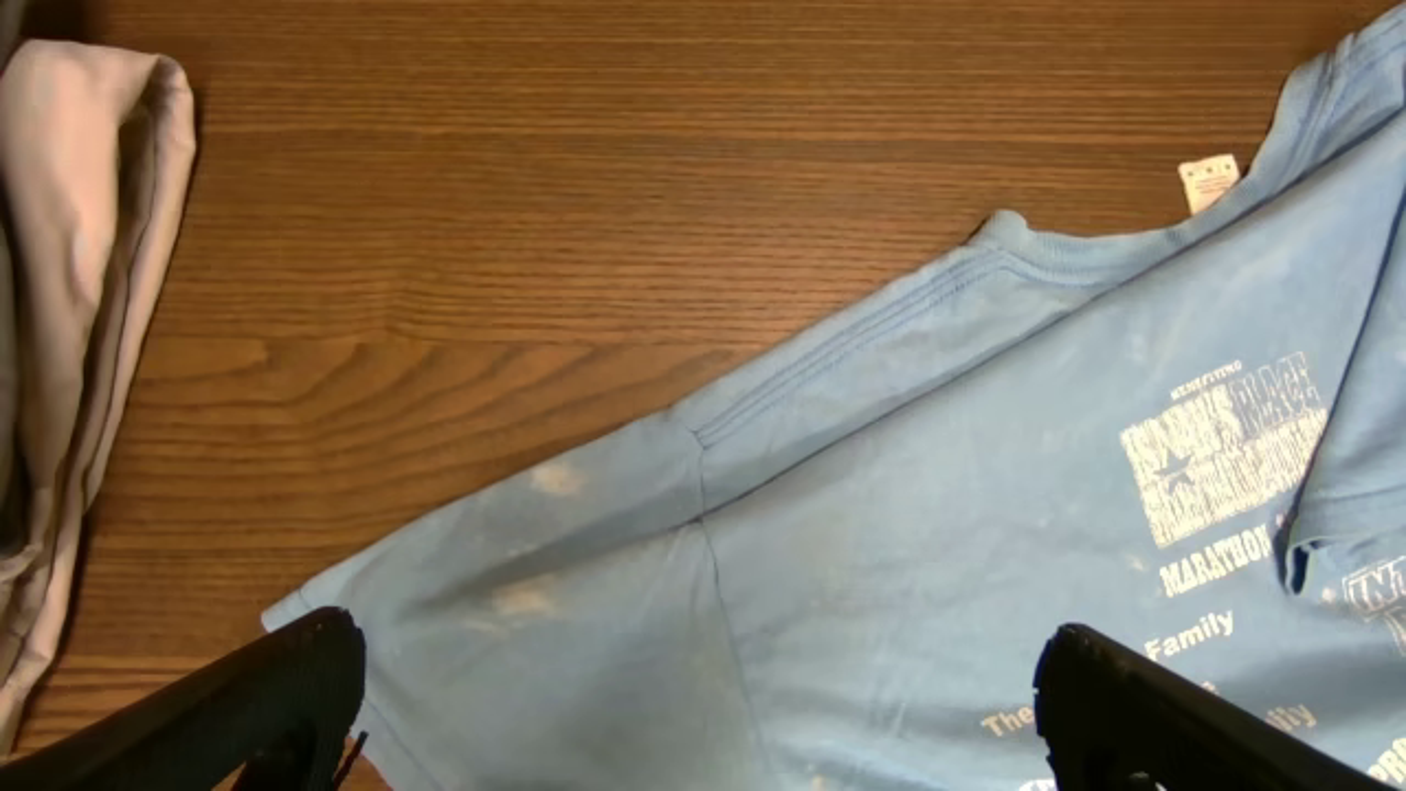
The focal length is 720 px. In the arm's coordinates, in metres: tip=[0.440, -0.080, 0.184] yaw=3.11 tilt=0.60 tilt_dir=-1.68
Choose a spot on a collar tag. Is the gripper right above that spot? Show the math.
Collar tag: at (1204, 187)
Where the gripper would land: (677, 548)
Offset right in the image ≈ 0.228 m
Offset up in the image ≈ 0.157 m
Image right, in the arm's axes = (cos(yaw), sin(yaw)) = (cos(3.11), sin(3.11)) = (-1.000, 0.032)
Image up, in the arm's axes = (-sin(yaw), cos(yaw)) = (-0.032, -1.000)
Move = offset right × image right + offset up × image up = 0.228 × (-1.000, 0.032) + 0.157 × (-0.032, -1.000) = (-0.233, -0.150) m
New position = tip + move = (0.440, -0.080) + (-0.233, -0.150) = (0.207, -0.230) m
Distance to move = √((-0.233)² + (-0.150)²) = 0.277 m
Lined up (within 0.02 m)? 0.277 ≥ 0.02, so no
